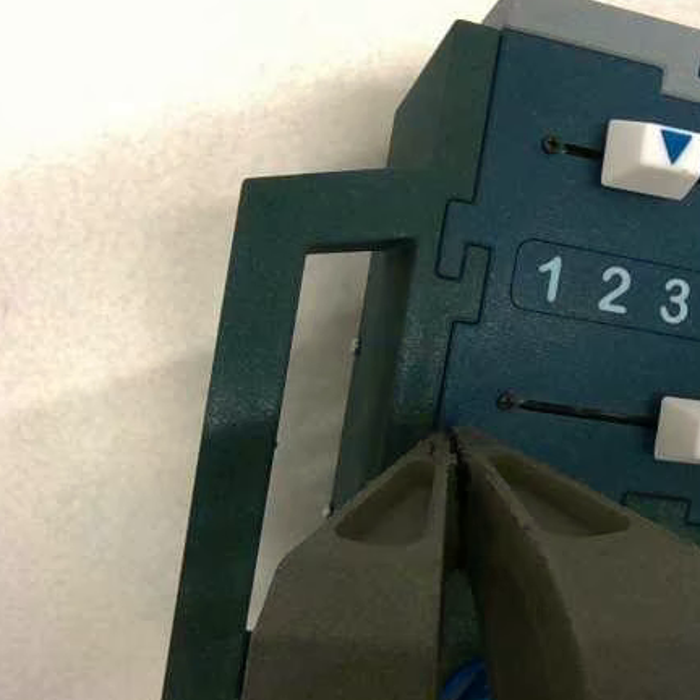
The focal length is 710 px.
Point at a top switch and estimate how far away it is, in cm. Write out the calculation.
Location: (652, 156)
Edge pixels: (646, 194), (659, 126)
Apparent size = √((659 − 646)² + (194 − 126)²) = 69 px
True size ≈ 1.4 cm
Distance from the camera = focal length × true size / apparent size = 710 × 1.4 / 69 = 14.4 cm
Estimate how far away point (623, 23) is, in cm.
15.1
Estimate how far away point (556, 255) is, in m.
0.151
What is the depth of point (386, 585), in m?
0.076
